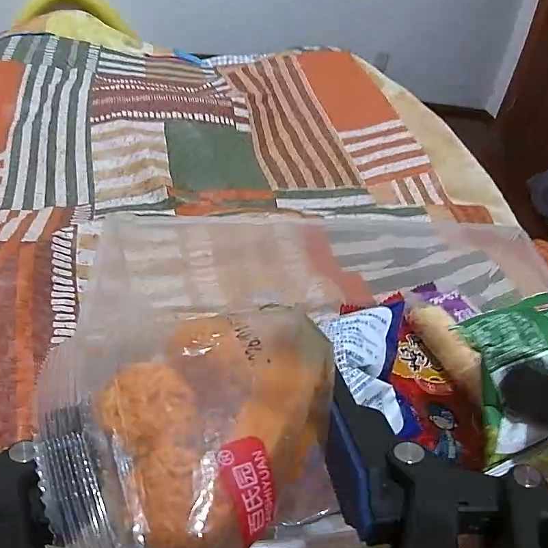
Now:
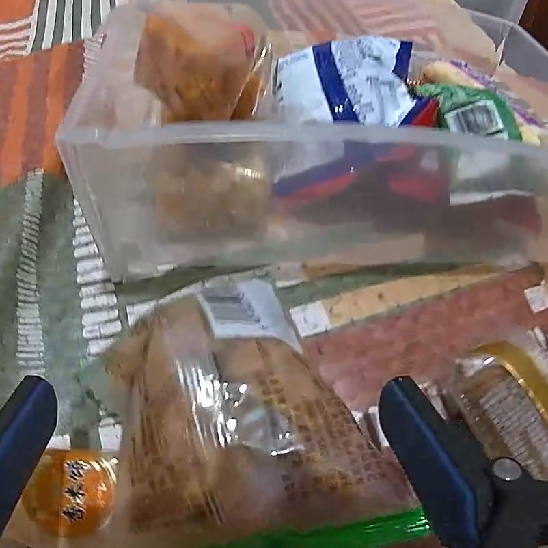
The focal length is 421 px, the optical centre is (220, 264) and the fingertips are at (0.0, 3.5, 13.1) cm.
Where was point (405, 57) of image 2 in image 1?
[396, 324]
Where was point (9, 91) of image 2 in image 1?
out of view
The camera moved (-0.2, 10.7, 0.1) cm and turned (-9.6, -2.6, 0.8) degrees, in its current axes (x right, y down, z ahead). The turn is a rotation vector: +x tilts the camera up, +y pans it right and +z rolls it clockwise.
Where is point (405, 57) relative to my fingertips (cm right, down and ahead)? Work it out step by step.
Match in image 1: (396, 324)
Lens distortion: too large to triangulate
Depth by eye ≈ 18.9 cm
Right of the camera ≈ 9.9 cm
Down from the camera ≈ -11.0 cm
Offset = (right, down, depth) − fingertips = (9.9, -11.0, 18.9) − (0.0, 3.5, 13.1) = (9.9, -14.5, 5.8) cm
Would closing now pinch that exact spot? no
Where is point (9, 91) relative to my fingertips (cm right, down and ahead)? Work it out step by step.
Match in image 1: out of view, so can't triangulate
Depth by eye ≈ 22.5 cm
Right of the camera ≈ -13.2 cm
Down from the camera ≈ -10.9 cm
Offset = (right, down, depth) − fingertips = (-13.2, -10.9, 22.5) − (0.0, 3.5, 13.1) = (-13.2, -14.4, 9.4) cm
Would closing now pinch that exact spot? no
